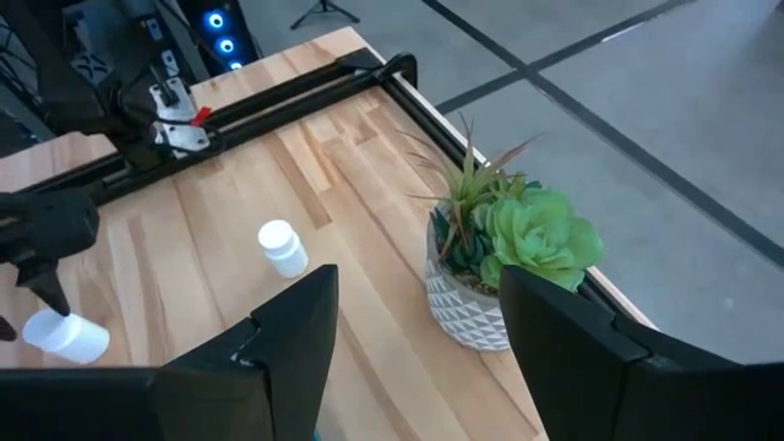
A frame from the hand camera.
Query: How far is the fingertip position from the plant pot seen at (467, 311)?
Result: ~0.242 metres
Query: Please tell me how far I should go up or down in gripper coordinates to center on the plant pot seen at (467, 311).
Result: 0.136 metres down
